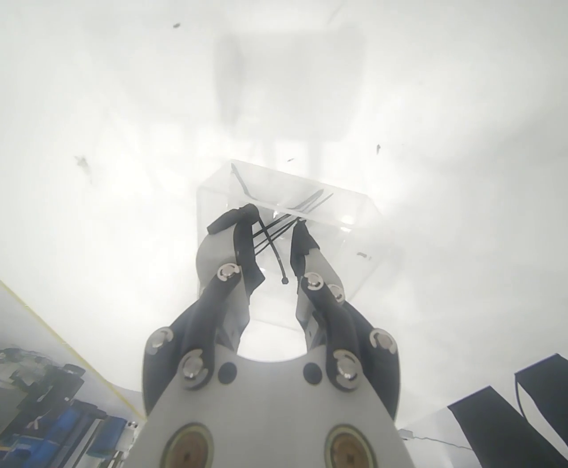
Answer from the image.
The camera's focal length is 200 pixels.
Q1. In three-dimensional space, how far apart are pixel <330, 74> and pixel <232, 427>?
A1. 138 millimeters.

Q2. Which is the closer of the two, pixel <482, 360> or pixel <330, 74>?
A2. Pixel <330, 74>.

Q3. Depth reading at pixel <375, 60>?
A3. 88 millimeters.

